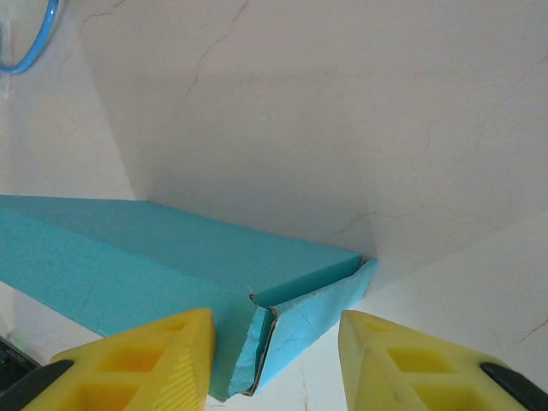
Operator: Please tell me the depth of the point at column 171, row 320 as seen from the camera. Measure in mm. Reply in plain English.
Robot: The point at column 171, row 320 has a depth from the camera of 82 mm.
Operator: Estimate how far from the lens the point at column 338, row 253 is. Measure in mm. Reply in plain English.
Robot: Along the camera's viewing axis, the point at column 338, row 253 is 198 mm out.
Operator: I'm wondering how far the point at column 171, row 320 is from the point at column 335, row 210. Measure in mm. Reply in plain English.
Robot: From the point at column 335, row 210 to the point at column 171, row 320 it is 149 mm.
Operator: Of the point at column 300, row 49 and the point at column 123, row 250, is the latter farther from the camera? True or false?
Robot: false
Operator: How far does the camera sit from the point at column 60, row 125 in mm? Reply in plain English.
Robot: The z-distance from the camera to the point at column 60, row 125 is 360 mm.
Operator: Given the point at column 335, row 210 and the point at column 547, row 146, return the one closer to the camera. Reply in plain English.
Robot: Out of the point at column 335, row 210 and the point at column 547, row 146, closest to the camera is the point at column 547, row 146.
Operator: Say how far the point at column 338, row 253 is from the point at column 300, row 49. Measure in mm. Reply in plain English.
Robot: The Euclidean distance from the point at column 338, row 253 to the point at column 300, row 49 measures 131 mm.
